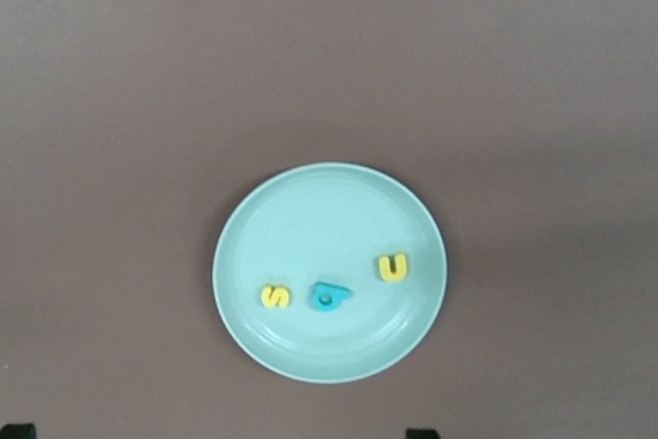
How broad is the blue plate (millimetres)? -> Maybe 197 millimeters.
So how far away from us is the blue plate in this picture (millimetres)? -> It's about 559 millimeters away.
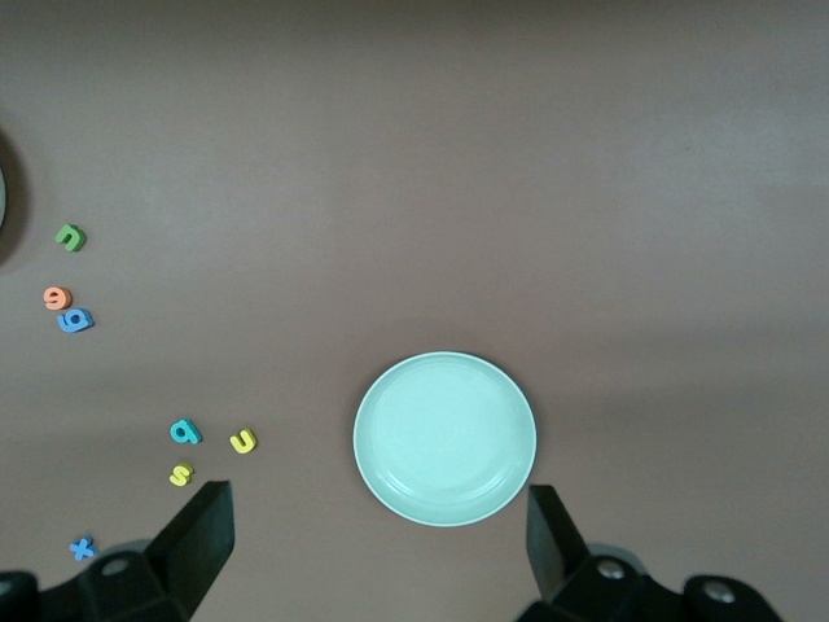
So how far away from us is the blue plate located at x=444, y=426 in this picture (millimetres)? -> It's about 563 millimeters away.
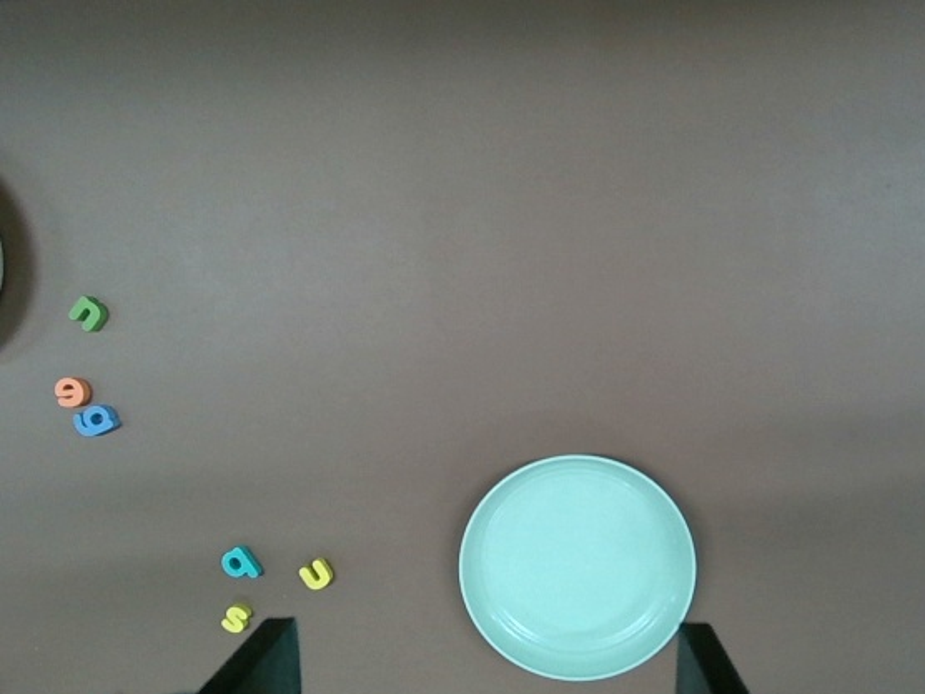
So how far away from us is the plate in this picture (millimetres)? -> It's about 558 millimeters away.
